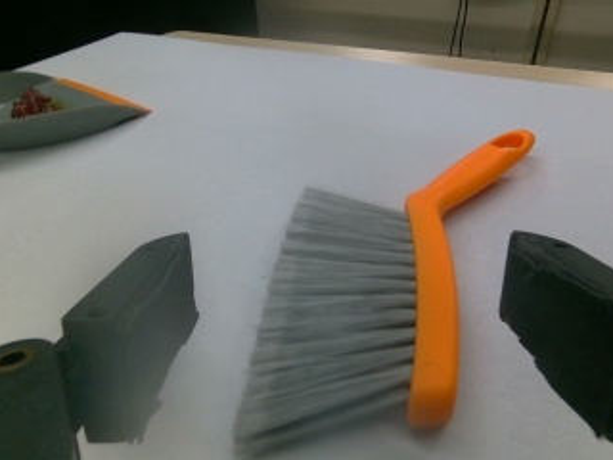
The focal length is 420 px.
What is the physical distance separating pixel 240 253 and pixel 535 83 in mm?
304

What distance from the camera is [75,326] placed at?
2.53 inches

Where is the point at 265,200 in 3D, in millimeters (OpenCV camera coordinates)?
(-25, -18, 255)

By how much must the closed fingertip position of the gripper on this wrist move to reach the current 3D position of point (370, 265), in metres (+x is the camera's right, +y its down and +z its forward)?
(0.021, 0.011, 0.088)

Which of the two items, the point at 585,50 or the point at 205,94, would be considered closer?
the point at 205,94

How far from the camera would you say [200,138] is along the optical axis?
32.9 centimetres

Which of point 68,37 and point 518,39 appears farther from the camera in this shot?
point 518,39

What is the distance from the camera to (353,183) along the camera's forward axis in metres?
0.26

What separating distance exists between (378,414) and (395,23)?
149.3 centimetres

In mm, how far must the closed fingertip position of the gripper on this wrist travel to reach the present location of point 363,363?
68

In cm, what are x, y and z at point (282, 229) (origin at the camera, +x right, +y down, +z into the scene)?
(-1.3, -0.1, 23.1)

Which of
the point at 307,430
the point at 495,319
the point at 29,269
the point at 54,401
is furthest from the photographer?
the point at 29,269

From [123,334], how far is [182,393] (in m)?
0.11

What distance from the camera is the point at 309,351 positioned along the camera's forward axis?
0.17 m

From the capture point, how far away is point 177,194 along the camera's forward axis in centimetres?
26.9

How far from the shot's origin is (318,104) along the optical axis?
36.1 centimetres

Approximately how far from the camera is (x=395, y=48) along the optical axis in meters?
1.45

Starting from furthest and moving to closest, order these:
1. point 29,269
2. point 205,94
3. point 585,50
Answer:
point 585,50
point 205,94
point 29,269

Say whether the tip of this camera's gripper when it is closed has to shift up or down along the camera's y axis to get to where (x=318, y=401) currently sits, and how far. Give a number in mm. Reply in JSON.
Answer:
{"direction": "down", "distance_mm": 57}

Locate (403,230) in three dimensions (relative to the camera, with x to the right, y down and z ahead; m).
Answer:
(0.051, 0.000, 0.218)

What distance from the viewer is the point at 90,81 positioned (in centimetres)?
46.9

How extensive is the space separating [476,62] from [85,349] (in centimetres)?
50.2

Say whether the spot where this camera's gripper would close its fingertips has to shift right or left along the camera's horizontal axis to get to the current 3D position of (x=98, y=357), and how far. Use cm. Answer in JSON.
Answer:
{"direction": "left", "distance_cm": 4.2}

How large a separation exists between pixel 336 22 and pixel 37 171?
1.42 m

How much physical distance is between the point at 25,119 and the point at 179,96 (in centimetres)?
13.2

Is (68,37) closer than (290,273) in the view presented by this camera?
No

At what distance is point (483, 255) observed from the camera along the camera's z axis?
202 mm
